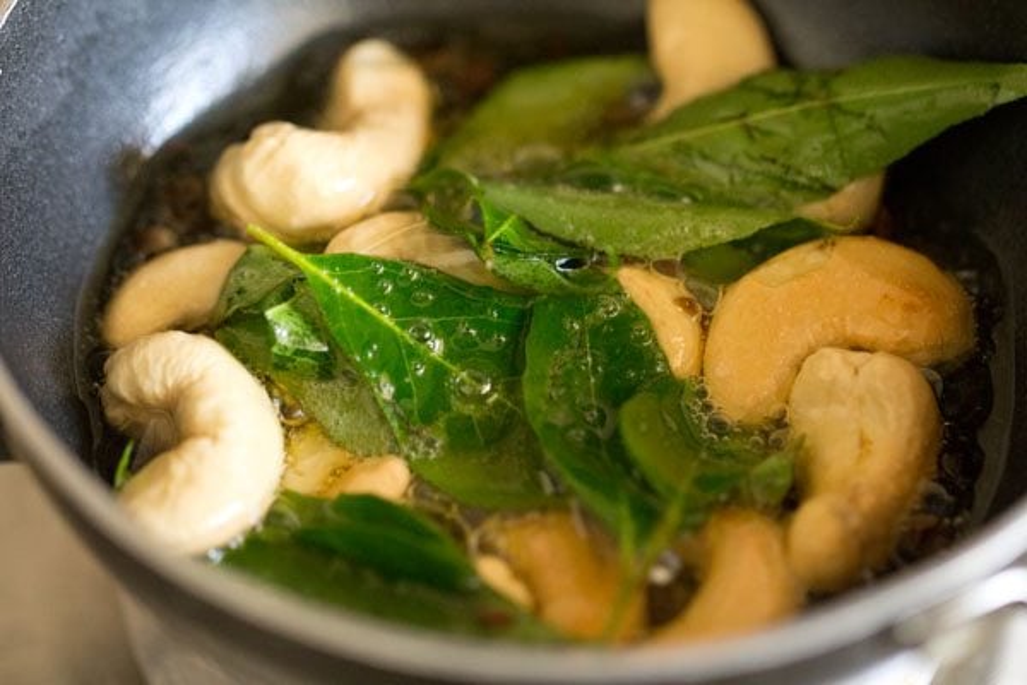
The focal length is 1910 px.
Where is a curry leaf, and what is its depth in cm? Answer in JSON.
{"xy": [377, 567], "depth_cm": 17.3}
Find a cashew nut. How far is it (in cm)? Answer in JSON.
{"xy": [827, 315], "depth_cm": 19.5}
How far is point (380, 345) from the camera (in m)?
0.19
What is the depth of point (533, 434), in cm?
18.9
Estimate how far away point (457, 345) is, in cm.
19.4
